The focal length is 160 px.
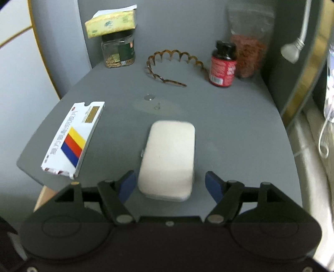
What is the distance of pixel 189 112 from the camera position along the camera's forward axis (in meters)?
0.266

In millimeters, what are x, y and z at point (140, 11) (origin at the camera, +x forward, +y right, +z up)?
(325, -83, 360)

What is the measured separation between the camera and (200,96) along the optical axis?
0.294 metres

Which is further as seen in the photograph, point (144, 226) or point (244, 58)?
point (244, 58)

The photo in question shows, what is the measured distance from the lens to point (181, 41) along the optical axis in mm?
387

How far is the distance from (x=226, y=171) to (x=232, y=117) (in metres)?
0.109

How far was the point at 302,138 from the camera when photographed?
249mm

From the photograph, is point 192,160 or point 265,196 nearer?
point 265,196

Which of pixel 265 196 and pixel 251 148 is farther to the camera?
pixel 251 148

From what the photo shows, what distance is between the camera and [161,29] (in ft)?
1.196

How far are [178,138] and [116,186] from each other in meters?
0.119

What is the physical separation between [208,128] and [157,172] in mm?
116

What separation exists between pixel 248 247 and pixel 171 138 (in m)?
0.167

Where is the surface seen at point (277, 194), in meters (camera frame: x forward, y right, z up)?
(0.069, 0.060, -0.030)

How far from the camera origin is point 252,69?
32.6cm

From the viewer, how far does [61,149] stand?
7.86 inches

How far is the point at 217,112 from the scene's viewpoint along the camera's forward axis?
0.266 m
